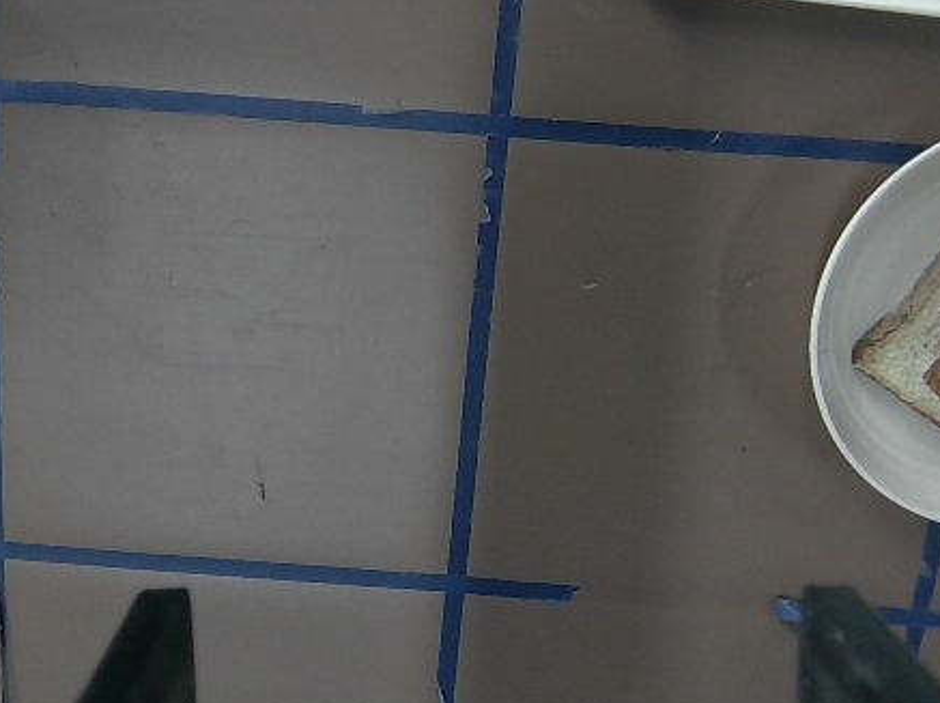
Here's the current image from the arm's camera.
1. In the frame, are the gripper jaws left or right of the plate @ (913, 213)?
left
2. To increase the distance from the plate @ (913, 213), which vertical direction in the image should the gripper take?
down
